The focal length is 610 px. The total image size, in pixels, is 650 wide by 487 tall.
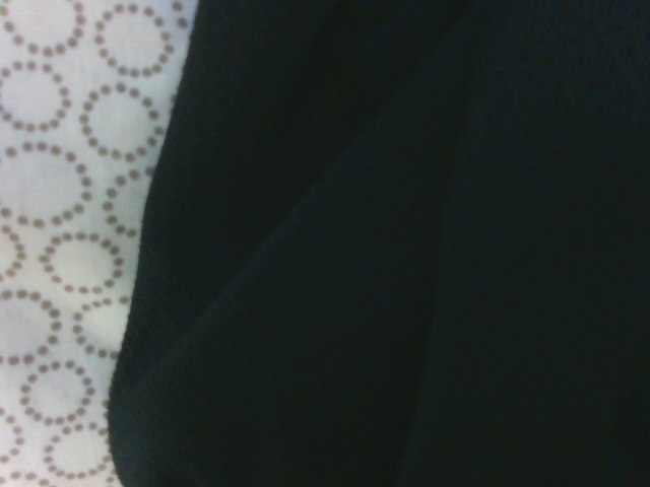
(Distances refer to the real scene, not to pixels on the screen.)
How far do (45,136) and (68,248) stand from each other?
2.1cm

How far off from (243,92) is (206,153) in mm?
13

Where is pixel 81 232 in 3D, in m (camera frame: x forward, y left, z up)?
(0.119, 0.047, 0.001)

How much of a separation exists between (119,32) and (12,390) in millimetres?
73

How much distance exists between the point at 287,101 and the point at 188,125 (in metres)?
0.020

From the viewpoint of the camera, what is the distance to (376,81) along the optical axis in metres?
0.125

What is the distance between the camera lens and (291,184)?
0.412ft

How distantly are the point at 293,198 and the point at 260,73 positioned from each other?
2.6cm

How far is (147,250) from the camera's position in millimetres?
120

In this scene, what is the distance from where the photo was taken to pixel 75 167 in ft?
0.378

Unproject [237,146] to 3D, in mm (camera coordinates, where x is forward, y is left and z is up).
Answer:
(119, 17, 18)

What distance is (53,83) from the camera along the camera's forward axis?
11.1cm

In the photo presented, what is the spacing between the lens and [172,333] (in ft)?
0.398

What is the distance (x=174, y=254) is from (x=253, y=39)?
0.044 metres

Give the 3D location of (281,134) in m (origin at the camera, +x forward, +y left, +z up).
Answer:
(0.122, 0.009, 0.021)

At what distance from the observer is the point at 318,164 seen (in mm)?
126

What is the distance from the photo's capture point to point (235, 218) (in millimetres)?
122

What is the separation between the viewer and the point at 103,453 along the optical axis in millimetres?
132
